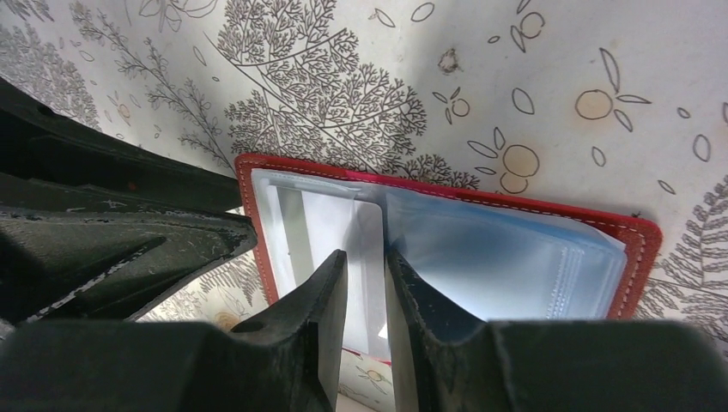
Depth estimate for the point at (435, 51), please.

~4.3 in

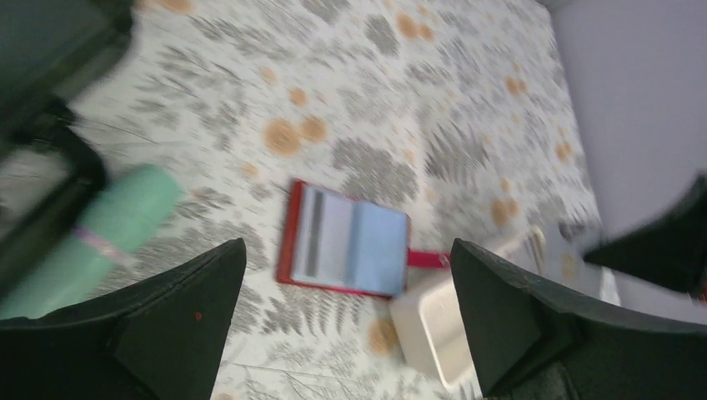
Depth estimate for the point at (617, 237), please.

~13.1 in

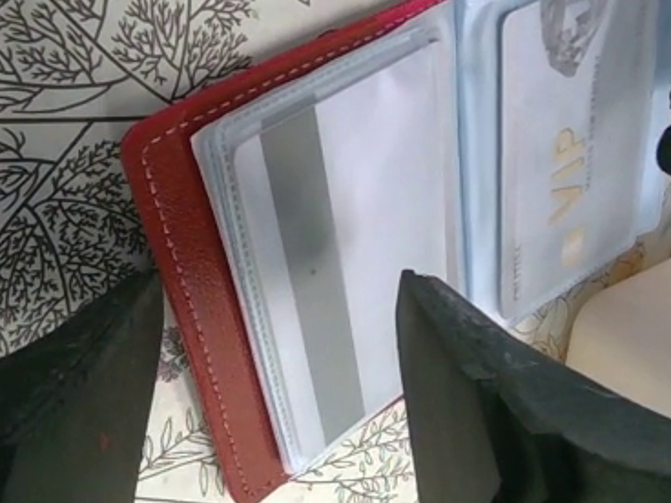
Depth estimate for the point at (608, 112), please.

~7.8 in

